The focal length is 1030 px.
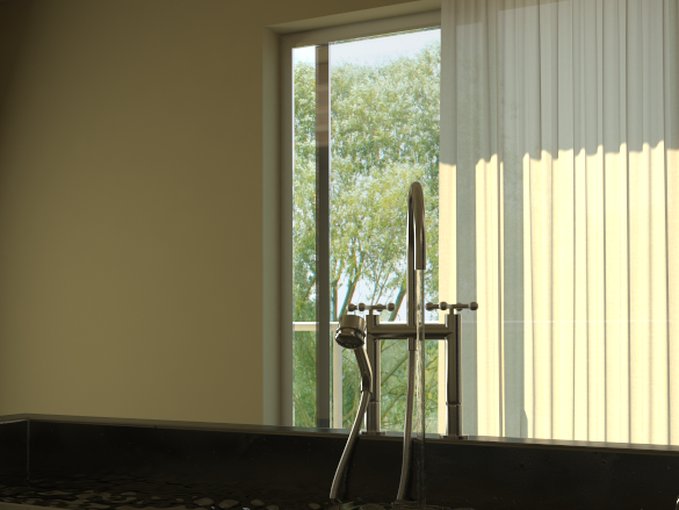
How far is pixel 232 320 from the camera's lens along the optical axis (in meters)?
4.65

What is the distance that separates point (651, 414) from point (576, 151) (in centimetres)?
102

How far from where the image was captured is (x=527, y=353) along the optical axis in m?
4.03

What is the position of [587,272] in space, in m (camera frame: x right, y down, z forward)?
(0.93, 0.07, 3.93)

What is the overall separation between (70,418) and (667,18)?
2.71 meters

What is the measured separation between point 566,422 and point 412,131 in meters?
1.41

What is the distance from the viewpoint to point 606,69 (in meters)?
3.95

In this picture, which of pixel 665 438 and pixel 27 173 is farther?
pixel 27 173

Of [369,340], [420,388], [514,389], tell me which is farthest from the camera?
[514,389]

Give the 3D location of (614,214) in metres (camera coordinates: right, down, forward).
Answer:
(1.02, -0.15, 3.90)

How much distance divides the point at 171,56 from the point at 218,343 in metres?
1.38

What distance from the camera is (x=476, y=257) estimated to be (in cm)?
412

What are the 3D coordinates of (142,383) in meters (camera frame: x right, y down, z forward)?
(-0.94, 0.61, 4.84)

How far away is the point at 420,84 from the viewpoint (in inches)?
177

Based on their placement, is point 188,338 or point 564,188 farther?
point 188,338

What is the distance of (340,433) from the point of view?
76.5 inches

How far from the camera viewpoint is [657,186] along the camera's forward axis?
12.6ft

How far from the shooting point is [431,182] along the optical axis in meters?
4.46

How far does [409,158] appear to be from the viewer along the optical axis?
451cm

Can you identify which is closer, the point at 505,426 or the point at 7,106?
the point at 505,426

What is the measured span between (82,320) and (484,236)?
2.09 m

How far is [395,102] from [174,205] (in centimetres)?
114

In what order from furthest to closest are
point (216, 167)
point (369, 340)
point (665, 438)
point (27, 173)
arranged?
1. point (27, 173)
2. point (216, 167)
3. point (665, 438)
4. point (369, 340)
